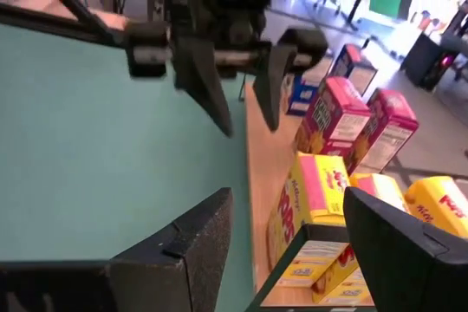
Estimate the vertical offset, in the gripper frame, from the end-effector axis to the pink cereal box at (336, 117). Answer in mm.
down: 23 mm
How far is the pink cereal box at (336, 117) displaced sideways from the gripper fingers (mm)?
right: 69 mm
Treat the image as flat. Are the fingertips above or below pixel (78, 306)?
above
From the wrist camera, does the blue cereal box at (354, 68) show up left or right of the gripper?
right
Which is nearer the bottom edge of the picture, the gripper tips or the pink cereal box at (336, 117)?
the gripper tips
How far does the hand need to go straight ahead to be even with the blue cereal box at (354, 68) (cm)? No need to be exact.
36 cm
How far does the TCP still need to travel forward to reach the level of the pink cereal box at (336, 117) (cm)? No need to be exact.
24 cm
